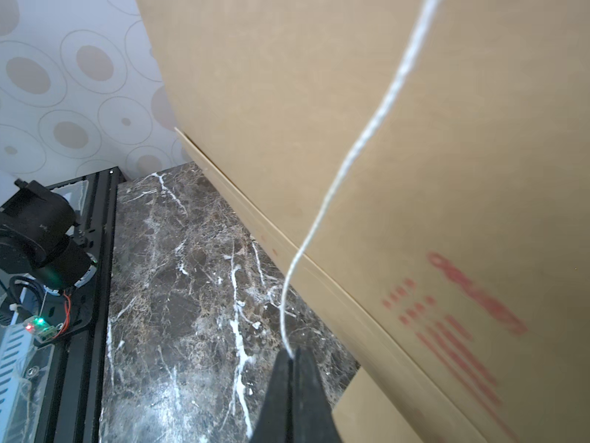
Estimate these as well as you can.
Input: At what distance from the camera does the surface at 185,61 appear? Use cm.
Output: 11.7 centimeters.
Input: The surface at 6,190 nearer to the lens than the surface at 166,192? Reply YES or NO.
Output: YES.
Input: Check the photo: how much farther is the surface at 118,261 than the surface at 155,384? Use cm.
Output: 12.7 centimeters.
